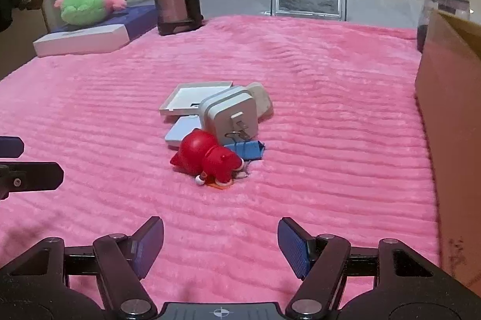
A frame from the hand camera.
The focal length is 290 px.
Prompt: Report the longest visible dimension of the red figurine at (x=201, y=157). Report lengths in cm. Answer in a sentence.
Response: Measured end to end, the red figurine at (x=201, y=157) is approximately 6.7 cm.

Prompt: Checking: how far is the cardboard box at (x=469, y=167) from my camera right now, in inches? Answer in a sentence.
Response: The distance between the lens and the cardboard box at (x=469, y=167) is 6.4 in.

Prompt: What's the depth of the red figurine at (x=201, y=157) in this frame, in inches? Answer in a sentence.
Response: In this image, the depth of the red figurine at (x=201, y=157) is roughly 11.8 in.

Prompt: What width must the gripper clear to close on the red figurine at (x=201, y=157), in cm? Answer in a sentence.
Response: The real width of the red figurine at (x=201, y=157) is roughly 4.4 cm.

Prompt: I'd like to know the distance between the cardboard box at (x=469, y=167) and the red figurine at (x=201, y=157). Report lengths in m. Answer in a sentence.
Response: A straight line from the cardboard box at (x=469, y=167) to the red figurine at (x=201, y=157) would be 0.251 m long.

